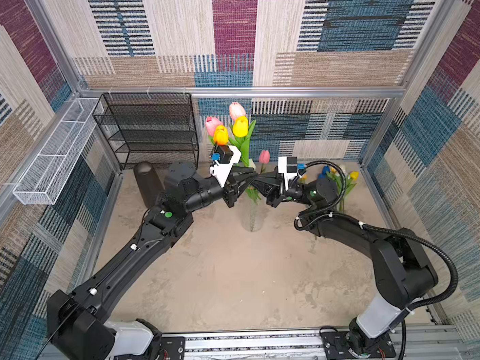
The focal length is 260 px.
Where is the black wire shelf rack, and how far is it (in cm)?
(158, 129), 113.0 cm
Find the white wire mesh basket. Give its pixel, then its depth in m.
(41, 181), 0.713 m
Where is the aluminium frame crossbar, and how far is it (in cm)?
(395, 92), 99.2 cm
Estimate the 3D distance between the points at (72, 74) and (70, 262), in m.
0.650
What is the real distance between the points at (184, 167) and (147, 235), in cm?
15.4
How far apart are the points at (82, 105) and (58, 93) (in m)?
0.092
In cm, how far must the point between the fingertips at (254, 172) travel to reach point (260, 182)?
4.6
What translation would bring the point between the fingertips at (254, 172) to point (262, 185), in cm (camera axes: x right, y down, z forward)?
2.7, 3.3, 7.3
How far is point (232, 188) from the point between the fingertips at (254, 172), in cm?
9.7
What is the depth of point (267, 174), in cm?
69.2
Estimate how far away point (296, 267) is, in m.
0.908
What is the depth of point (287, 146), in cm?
122.8
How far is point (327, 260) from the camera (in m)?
0.937
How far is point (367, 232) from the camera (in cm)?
54.9
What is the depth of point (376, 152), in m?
1.200
